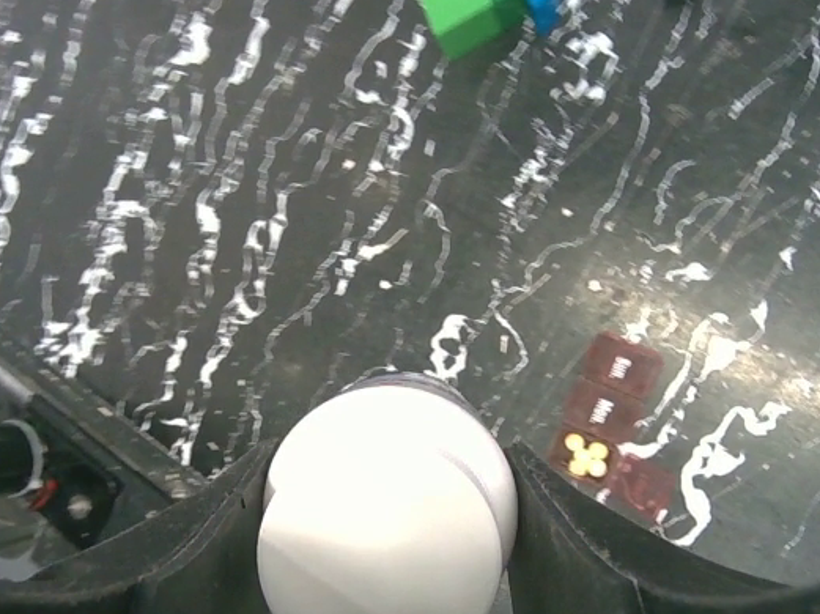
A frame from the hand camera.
The true width of the reddish pill box @ column 624, row 366 is 1 in.
In this image, the depth of the white bottle @ column 389, row 523 is roughly 4 in.
From where the picture was taken, the reddish pill box @ column 624, row 366 is about 14 in away.
